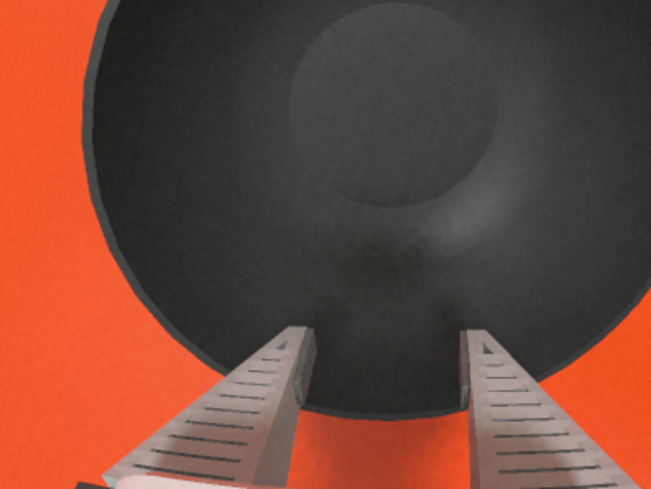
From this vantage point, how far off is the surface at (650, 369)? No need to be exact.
25 cm
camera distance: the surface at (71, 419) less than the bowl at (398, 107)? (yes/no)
no
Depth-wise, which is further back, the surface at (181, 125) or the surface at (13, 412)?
the surface at (13, 412)
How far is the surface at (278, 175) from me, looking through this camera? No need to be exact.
19 cm
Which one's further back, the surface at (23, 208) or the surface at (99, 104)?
the surface at (23, 208)
